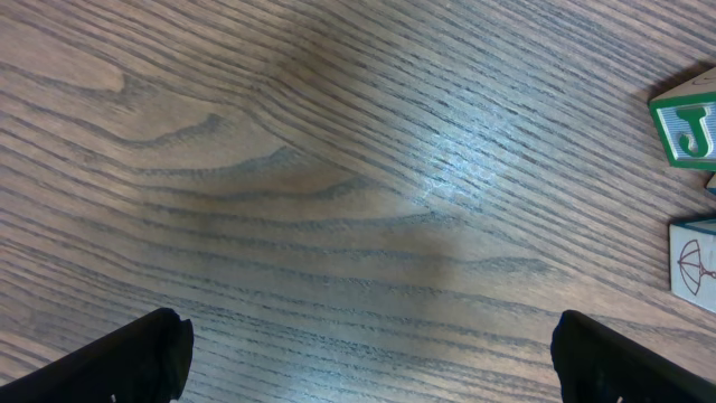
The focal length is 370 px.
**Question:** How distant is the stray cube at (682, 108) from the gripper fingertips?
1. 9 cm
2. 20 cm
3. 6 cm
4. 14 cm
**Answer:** 4

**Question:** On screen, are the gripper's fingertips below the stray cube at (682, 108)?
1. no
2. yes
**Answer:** 2

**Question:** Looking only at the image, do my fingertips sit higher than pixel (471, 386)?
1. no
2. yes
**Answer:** 2

